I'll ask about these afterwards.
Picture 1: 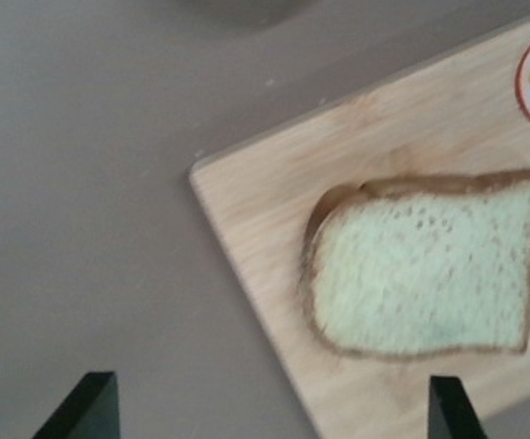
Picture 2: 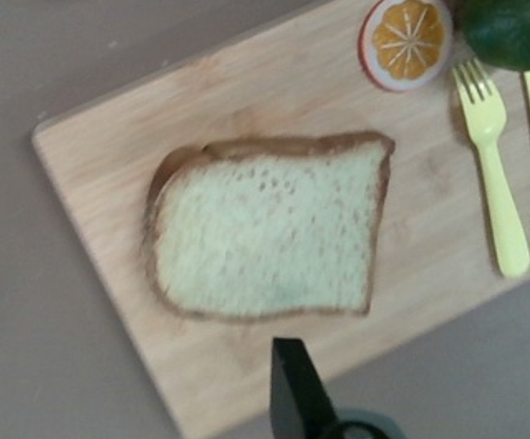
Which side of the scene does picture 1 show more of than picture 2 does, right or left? left
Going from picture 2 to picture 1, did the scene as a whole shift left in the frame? no
